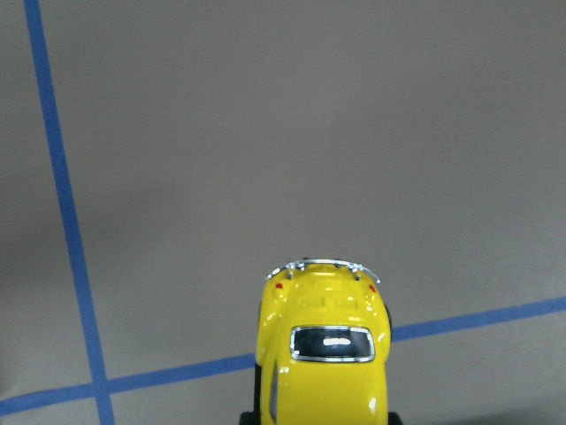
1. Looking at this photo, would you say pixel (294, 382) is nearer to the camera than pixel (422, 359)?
Yes.
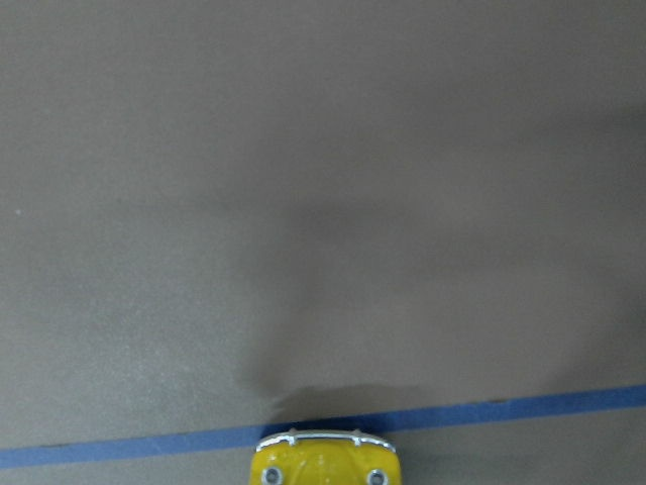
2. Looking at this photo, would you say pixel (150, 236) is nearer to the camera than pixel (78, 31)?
No.
